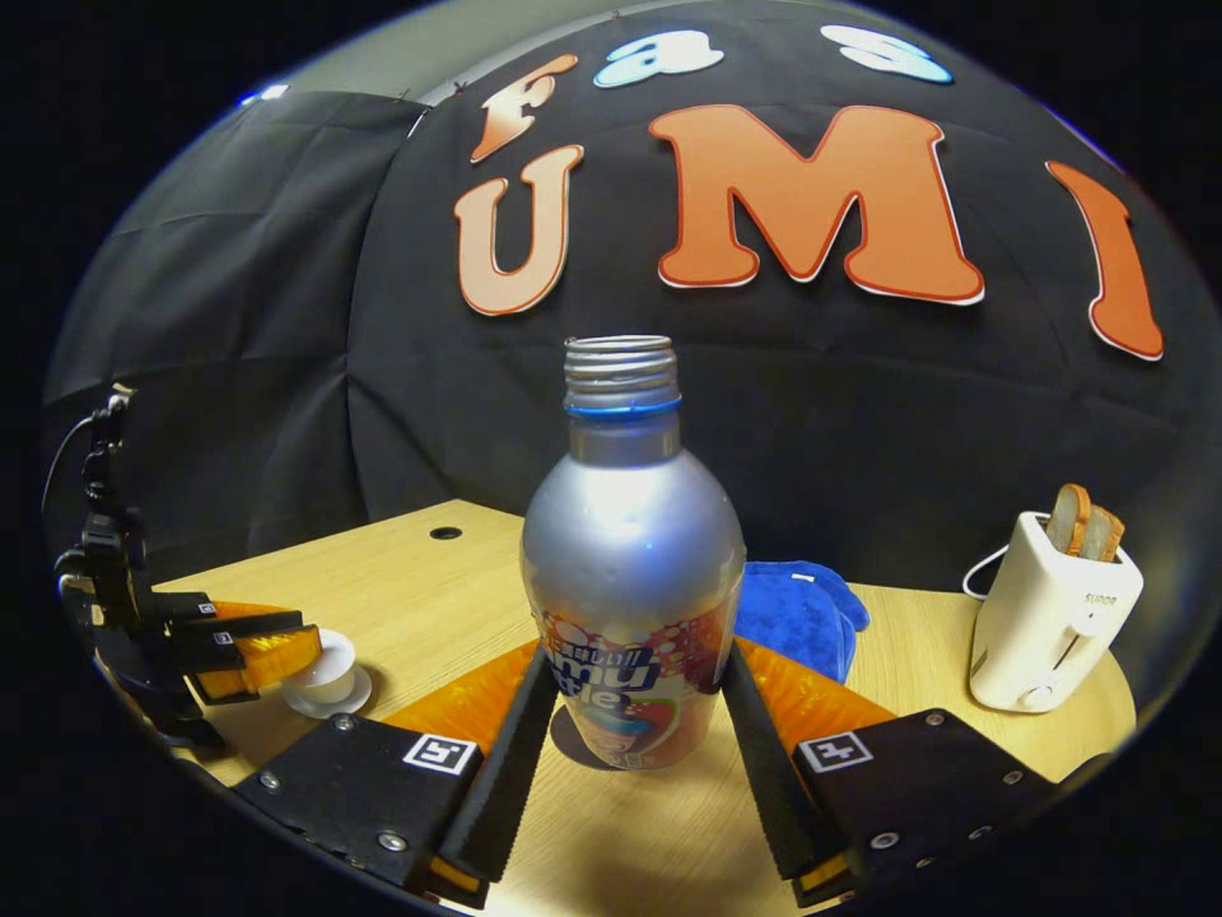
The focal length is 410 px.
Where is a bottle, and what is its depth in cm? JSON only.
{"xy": [634, 543], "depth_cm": 8.0}
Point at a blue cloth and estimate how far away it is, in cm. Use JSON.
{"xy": [803, 615], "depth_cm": 32.5}
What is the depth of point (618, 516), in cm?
8.2
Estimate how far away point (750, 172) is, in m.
0.294
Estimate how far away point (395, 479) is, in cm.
70.7
